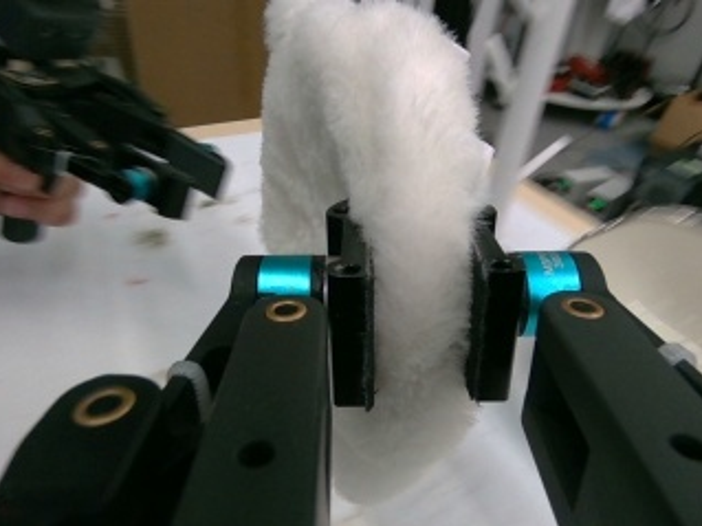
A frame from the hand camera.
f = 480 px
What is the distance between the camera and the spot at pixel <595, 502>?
5.8 centimetres
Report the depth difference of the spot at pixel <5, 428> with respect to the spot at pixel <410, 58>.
14.8 centimetres
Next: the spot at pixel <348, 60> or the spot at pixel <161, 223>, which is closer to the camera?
the spot at pixel <348, 60>
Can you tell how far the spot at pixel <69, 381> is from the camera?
27.6 centimetres
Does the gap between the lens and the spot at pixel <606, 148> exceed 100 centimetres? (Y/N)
Y
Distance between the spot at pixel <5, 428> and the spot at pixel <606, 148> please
231.3 centimetres
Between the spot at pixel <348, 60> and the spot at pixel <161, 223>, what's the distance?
33.9 centimetres
